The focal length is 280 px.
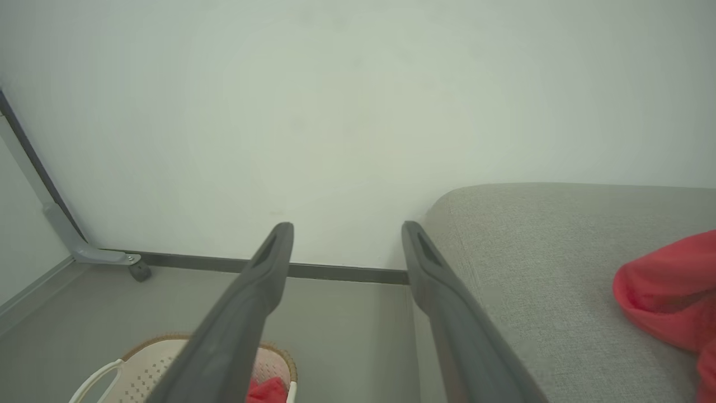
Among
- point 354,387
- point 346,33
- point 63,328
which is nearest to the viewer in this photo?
point 346,33

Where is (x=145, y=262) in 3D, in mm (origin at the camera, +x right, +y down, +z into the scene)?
(-660, 117, 826)

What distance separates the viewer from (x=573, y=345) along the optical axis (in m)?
0.21

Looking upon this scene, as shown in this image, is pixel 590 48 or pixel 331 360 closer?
pixel 590 48

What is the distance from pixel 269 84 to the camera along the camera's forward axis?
0.50 meters

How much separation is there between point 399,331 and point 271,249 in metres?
0.59

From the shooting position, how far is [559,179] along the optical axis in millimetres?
510

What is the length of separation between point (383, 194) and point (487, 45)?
1.022 ft

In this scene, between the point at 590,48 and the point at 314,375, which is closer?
the point at 590,48

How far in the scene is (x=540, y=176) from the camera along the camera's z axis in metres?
0.51

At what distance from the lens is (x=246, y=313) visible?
7.1 cm

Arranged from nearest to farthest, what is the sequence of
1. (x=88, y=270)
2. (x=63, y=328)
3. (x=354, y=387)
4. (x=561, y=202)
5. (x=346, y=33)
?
(x=561, y=202) < (x=346, y=33) < (x=354, y=387) < (x=63, y=328) < (x=88, y=270)

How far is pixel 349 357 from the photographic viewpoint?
57.4 cm

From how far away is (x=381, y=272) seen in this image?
71.8 cm

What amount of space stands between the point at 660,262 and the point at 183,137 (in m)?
0.75

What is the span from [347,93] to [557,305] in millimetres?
443

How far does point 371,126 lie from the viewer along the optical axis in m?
0.52

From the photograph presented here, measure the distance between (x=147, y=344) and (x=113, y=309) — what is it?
0.38m

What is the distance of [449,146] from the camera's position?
20.15 inches

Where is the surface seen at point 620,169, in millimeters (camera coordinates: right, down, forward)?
(469, -99, 480)

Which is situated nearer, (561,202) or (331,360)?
(561,202)

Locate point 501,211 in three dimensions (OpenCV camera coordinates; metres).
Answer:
(0.194, -0.017, 0.378)

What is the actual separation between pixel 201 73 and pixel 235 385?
61.3 cm
